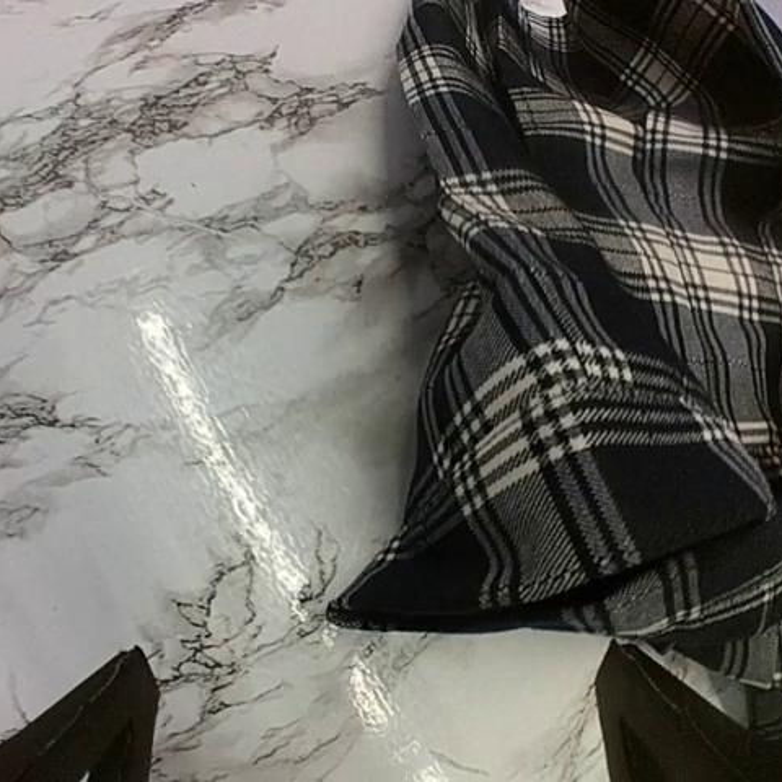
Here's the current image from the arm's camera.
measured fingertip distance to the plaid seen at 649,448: 8.7 cm.
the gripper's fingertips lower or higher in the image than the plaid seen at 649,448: Lower.
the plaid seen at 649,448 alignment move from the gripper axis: 6.8 cm right, 2.4 cm up.
